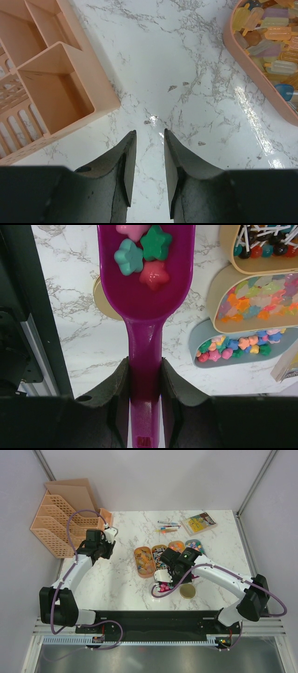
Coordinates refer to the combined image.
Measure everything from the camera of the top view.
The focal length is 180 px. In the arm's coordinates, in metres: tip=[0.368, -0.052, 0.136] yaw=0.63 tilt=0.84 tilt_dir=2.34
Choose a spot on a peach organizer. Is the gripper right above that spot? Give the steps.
Peach organizer: pixel (56, 92)
Going straight down, the gripper lands at: (164, 120)
Offset right in the picture ≈ -0.141 m
Offset up in the picture ≈ 0.041 m
Picture right, in the arm's axes = (cos(yaw), sin(yaw)) = (cos(0.63), sin(0.63)) = (0.808, 0.589)
Picture up, in the arm's axes = (-sin(yaw), cos(yaw)) = (-0.589, 0.808)
Move = offset right * picture right + offset up * picture up = -0.141 * (0.808, 0.589) + 0.041 * (-0.589, 0.808) = (-0.138, -0.050) m
Target = tip + move = (0.368, -0.052) + (-0.138, -0.050) = (0.230, -0.102) m
Length of the move = sqrt((-0.138)^2 + (-0.050)^2) = 0.147 m
Lined up (within 0.02 m)? 0.147 >= 0.02, so no
